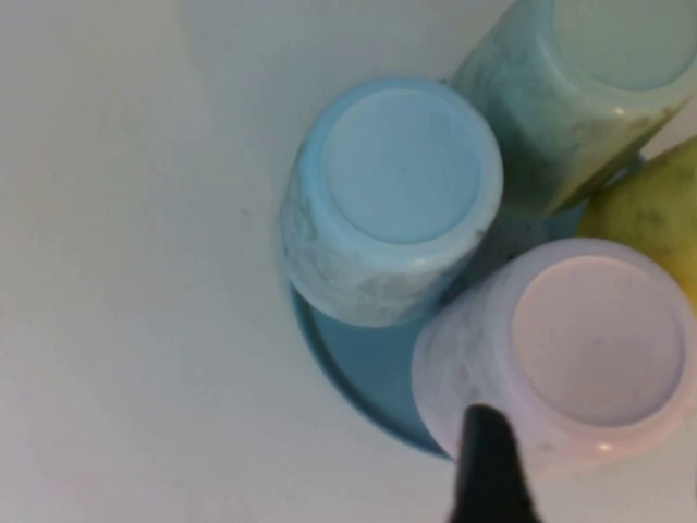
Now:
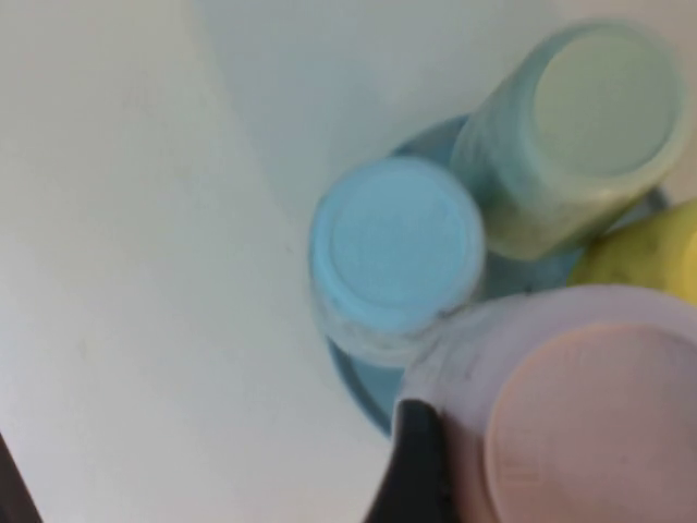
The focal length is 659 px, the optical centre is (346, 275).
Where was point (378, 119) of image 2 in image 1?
[349, 75]
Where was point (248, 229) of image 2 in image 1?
[200, 185]
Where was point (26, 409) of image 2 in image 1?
out of view
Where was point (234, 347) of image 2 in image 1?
[178, 314]
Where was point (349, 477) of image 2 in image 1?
[304, 464]
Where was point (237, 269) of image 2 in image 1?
[186, 228]
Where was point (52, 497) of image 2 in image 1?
out of view
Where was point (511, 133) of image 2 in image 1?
[525, 38]
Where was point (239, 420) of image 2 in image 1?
[180, 397]
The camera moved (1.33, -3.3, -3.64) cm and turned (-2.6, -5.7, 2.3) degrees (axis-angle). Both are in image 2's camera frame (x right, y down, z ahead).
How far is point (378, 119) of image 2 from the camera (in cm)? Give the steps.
In image 1: (349, 75)
Lens distortion: small
Corrected for the turn = (349, 75) rotated by (2.6, 5.7, -2.3) degrees = (407, 39)
Parallax in y = 39 - 119 = -80 px
Pixels from centre = 39 - 275 = -236 px
Depth = (focal length · move down - pixels from centre · move ahead) / parallax = (659 · (-3.3) - (-236) · (-3.64)) / (-80) = (-2174.7 - 859.04) / (-80) = -3033.74 / (-80) = 37.9 cm
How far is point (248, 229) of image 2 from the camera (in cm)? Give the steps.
In image 1: (200, 185)
Lens distortion: small
Corrected for the turn = (200, 185) rotated by (2.6, 5.7, -2.3) degrees = (263, 161)
Parallax in y = 161 - 229 = -68 px
Pixels from centre = 161 - 275 = -114 px
Depth = (focal length · move down - pixels from centre · move ahead) / parallax = (659 · (-3.3) - (-114) · (-3.64)) / (-68) = (-2174.7 - 414.96) / (-68) = -2589.66 / (-68) = 38.1 cm
